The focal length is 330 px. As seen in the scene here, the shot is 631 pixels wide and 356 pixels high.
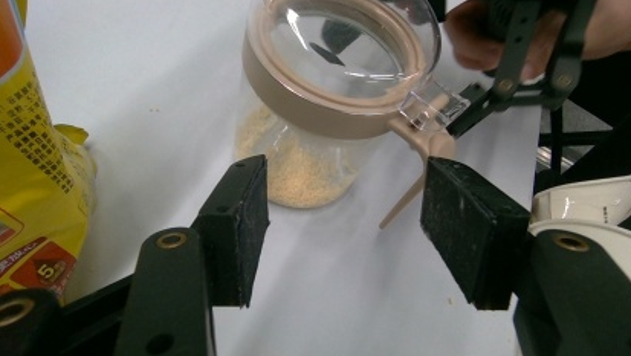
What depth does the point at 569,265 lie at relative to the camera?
0.06m

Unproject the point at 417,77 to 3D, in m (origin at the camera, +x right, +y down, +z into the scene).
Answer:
(0.043, -0.042, 0.138)

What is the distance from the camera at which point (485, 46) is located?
0.638 ft

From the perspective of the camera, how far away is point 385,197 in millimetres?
220

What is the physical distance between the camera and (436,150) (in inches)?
5.18

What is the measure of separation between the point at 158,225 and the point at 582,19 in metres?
0.23

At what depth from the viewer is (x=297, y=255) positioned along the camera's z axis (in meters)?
0.19

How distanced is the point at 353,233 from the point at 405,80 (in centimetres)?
10.0

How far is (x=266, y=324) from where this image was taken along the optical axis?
0.542 ft

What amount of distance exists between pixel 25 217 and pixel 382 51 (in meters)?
0.15

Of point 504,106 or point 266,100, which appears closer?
point 266,100

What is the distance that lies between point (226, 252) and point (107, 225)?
125mm

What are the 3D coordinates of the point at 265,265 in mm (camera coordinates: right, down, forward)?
(-27, 47, 179)

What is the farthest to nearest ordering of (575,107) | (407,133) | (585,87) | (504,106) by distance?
(575,107) → (585,87) → (504,106) → (407,133)

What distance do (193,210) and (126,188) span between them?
37 mm

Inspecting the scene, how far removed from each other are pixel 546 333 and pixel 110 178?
195mm

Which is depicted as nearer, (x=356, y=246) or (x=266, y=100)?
(x=266, y=100)

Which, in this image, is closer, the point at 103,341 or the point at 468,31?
the point at 103,341

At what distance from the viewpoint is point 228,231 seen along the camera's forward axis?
7.4cm

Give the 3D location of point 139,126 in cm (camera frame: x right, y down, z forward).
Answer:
(-10.5, -3.1, 19.7)

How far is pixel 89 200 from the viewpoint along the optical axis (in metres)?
0.14

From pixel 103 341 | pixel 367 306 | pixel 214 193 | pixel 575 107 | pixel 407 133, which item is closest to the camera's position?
pixel 103 341

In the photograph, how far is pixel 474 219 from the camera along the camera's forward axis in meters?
0.08
